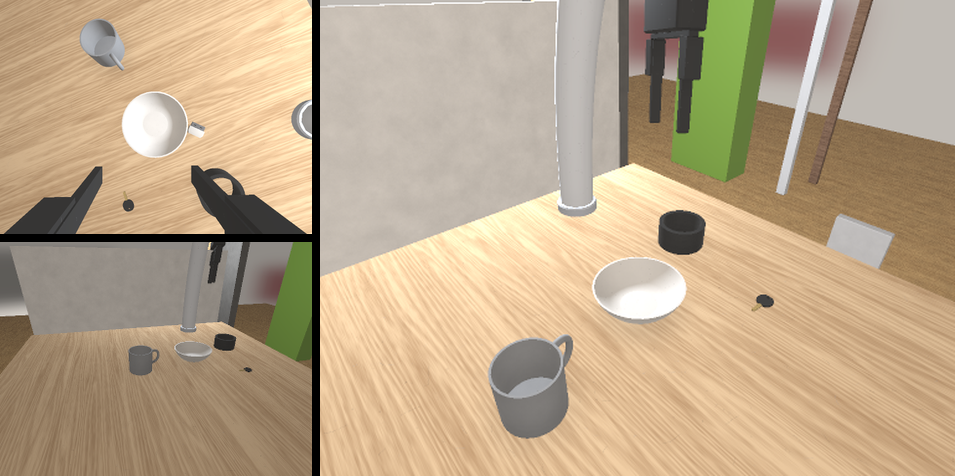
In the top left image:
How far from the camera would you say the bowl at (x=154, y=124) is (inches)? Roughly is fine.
approximately 17 in
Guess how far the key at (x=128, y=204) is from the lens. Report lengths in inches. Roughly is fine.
approximately 17 in
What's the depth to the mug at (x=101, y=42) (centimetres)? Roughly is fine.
approximately 45 cm
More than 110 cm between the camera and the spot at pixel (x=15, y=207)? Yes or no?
no
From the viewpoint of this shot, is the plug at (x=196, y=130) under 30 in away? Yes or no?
yes
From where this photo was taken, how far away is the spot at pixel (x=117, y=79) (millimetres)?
approximately 452 mm
